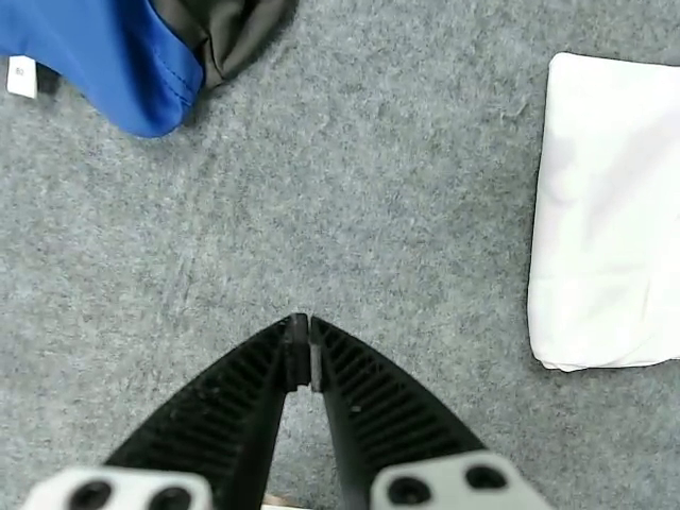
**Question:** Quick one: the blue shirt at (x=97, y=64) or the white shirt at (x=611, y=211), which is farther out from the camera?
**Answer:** white shirt

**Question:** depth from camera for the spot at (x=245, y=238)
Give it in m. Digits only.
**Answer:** 0.239

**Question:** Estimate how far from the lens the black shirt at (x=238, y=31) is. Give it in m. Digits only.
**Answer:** 0.219

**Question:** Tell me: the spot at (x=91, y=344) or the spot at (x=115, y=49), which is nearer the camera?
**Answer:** spot at (x=115, y=49)

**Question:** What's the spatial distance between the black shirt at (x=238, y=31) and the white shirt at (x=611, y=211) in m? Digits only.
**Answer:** 0.199

